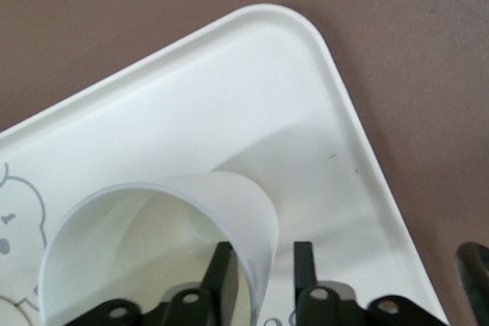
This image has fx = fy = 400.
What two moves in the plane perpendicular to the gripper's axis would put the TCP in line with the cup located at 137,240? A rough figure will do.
Needs 6 centimeters to the left and 0 centimeters up to point at the cup located at 137,240.
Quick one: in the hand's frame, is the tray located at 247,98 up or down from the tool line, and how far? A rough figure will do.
The up/down offset of the tray located at 247,98 from the tool axis, in the gripper's own frame, is 6 centimeters up.
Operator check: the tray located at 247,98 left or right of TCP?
Left!
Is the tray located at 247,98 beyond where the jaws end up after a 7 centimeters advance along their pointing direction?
No.
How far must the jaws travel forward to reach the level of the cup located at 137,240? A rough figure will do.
About 2 centimeters.
